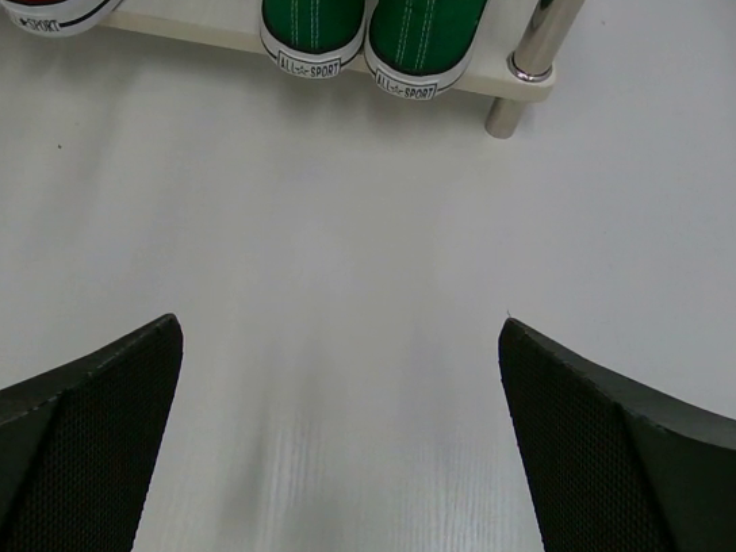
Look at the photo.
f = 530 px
* **closer to viewer the surface at column 218, row 487 vs the surface at column 303, row 233:** the surface at column 218, row 487
* **depth to the surface at column 701, row 148:** 17 inches
* **which nearer the surface at column 641, row 133 vs the surface at column 540, row 508:** the surface at column 540, row 508
* **sensor-to-surface at column 129, row 6 distance:** 13 inches
* **the surface at column 19, row 20 distance to camera:** 13 inches
* **straight-line distance the surface at column 129, row 6 to the surface at column 218, row 487:** 12 inches
